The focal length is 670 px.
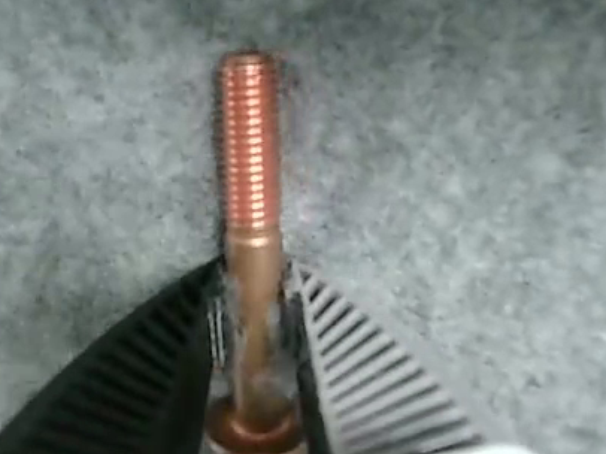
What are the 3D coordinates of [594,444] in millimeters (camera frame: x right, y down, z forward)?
(56, 41, 134)

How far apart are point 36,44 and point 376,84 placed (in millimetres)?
60

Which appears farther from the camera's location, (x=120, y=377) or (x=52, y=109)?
(x=52, y=109)

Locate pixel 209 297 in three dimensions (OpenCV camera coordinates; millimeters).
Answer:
(-17, 13, 119)

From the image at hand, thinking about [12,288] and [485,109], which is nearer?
[485,109]

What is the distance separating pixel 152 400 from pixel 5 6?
72mm

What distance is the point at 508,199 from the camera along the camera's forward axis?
0.386 feet

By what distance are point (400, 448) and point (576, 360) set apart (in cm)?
5.7

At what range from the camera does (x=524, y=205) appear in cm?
11.8

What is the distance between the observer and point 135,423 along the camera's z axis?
9.2cm

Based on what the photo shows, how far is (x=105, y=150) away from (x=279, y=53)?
0.037 meters

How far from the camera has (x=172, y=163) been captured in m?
0.122

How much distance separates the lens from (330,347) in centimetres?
10.4

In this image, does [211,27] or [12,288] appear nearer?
[211,27]

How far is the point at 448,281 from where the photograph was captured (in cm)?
12.5

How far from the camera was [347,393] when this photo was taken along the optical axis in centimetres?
9.5

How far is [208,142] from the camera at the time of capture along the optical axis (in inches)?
4.70

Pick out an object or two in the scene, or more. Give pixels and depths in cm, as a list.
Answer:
- copper-orange threaded metal bolt [250, 168]: 11.4 cm
